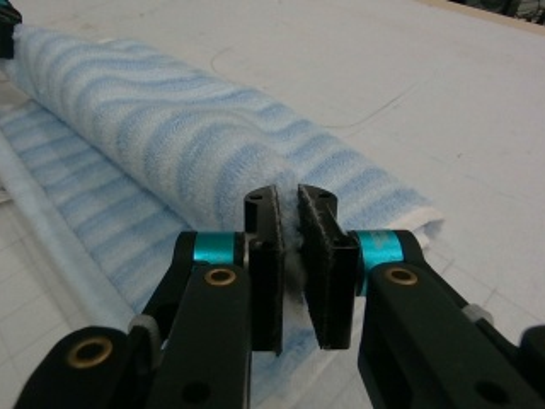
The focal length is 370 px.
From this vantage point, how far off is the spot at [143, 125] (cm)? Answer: The camera is 17.3 cm from the spot at [143, 125].
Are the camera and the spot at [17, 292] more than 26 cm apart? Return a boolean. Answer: False
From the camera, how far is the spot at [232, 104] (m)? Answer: It's about 0.234 m away.
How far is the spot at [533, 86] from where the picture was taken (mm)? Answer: 271 mm, roughly.
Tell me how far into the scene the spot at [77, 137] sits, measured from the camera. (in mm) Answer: About 230 mm from the camera.
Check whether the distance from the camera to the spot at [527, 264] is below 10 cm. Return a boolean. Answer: False
